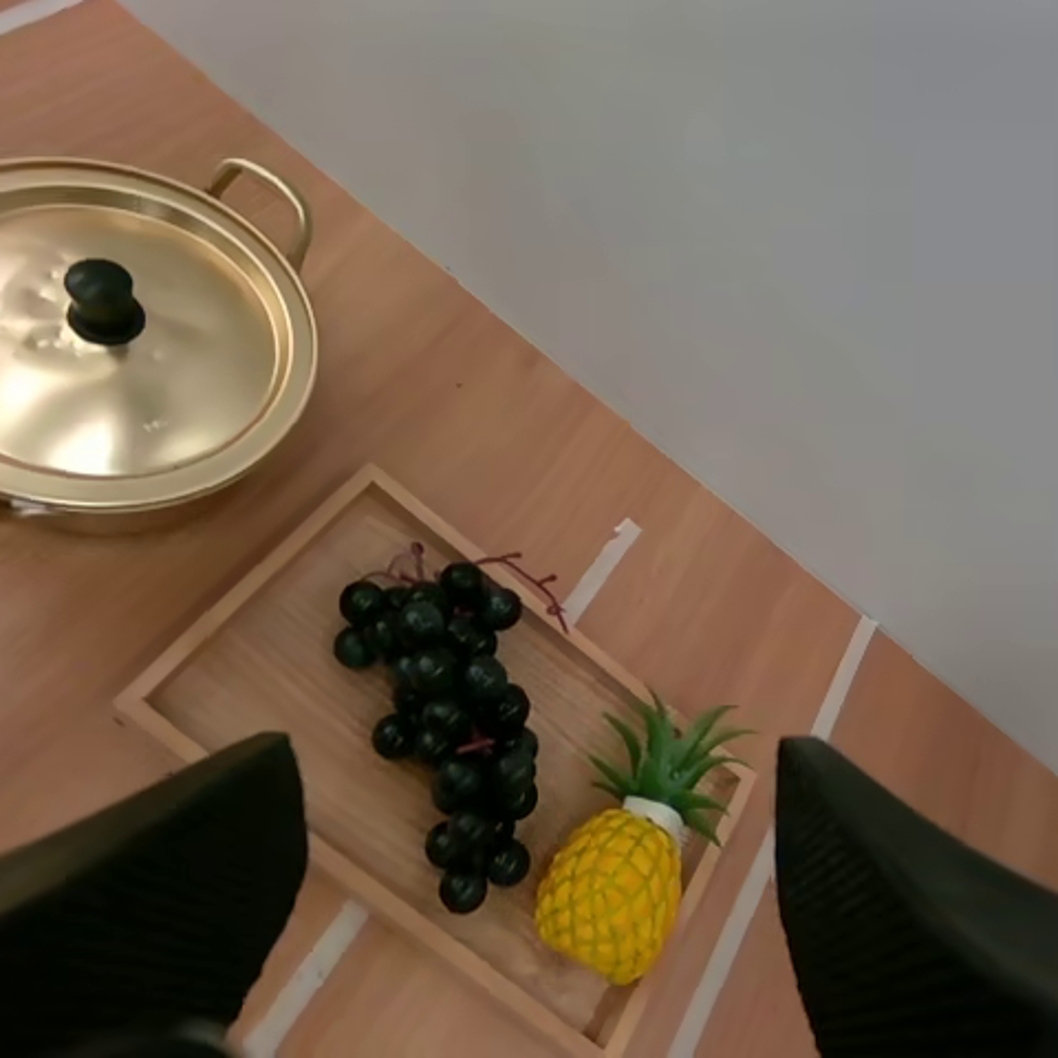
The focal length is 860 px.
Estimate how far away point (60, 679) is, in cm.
35.8
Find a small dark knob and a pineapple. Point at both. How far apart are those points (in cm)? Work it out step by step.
Small dark knob: pixel (104, 314), depth: about 33.4 cm
Pineapple: pixel (609, 893), depth: about 35.5 cm
Gap in the image plane: about 30.9 cm
Depth gap = 35.5 - 33.4 = 2.1 cm
Total distance = sqrt(gap in the image plane^2 + depth gap^2) = sqrt(30.9^2 + 2.1^2) = 31.0 cm
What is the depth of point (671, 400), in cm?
51.1
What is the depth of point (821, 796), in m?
0.095
